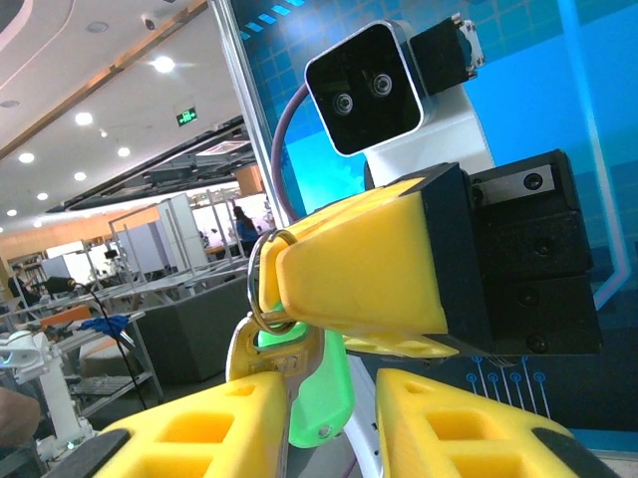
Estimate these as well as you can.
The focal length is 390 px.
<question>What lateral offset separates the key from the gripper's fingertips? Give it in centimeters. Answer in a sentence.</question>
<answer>It comes to 0.7 cm left.</answer>
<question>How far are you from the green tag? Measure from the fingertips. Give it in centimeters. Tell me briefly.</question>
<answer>Around 0.9 cm, I'd say.</answer>
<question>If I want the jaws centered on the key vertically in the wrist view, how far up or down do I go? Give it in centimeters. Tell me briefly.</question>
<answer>Estimate: 0.9 cm up.</answer>
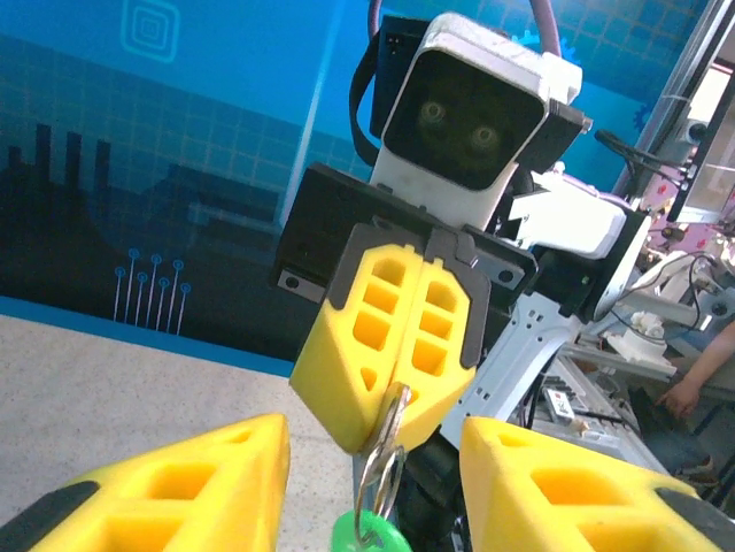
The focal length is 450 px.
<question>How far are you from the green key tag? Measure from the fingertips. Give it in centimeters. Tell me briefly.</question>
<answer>Around 2.0 cm, I'd say.</answer>
